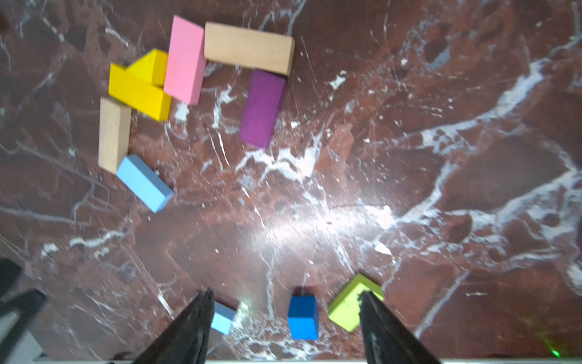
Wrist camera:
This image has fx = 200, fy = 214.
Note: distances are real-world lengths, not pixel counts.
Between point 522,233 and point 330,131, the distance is 19 cm.
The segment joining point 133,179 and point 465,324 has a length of 40 cm.
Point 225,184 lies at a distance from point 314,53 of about 15 cm.
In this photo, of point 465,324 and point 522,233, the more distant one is point 465,324.
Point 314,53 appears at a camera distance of 17 cm.
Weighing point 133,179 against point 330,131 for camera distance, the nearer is point 330,131.
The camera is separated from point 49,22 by 22 cm.
